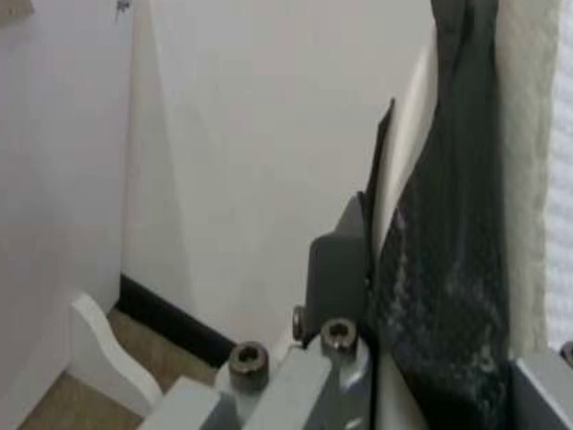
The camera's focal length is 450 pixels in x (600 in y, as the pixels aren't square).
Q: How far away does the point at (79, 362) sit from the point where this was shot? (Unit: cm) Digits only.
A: 66.2
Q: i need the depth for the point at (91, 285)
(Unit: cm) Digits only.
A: 65.6
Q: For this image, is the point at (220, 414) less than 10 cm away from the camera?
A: Yes.
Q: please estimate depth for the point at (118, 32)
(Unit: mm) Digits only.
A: 543
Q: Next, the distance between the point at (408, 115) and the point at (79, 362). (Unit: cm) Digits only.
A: 65.4
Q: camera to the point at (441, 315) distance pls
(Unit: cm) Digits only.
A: 8.9
